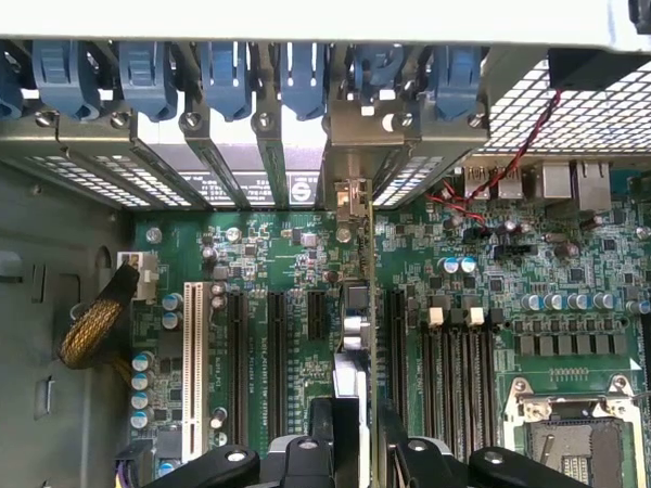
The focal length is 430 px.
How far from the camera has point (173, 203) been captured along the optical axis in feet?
0.683

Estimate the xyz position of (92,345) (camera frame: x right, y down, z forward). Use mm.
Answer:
(-85, 37, 153)

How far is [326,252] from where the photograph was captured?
230 mm

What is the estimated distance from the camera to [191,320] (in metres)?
0.211

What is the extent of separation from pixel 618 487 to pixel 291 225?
0.222 metres

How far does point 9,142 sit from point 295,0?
0.092m

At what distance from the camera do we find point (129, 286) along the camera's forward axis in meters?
0.170

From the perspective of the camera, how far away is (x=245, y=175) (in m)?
0.165

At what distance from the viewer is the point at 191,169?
0.154 m

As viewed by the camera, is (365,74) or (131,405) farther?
(131,405)

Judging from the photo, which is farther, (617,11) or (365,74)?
(365,74)

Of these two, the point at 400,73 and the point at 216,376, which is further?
the point at 216,376

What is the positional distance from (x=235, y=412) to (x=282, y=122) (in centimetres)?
15.7

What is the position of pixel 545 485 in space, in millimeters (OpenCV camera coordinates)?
(42, 46, 81)

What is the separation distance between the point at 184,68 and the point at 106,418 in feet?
0.555

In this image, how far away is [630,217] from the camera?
9.58 inches

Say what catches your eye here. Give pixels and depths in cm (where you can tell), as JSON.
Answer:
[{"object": "green circuit board", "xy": [297, 254], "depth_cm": 22.9}, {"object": "gpu", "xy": [350, 362]}]

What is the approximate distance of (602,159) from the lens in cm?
21.2
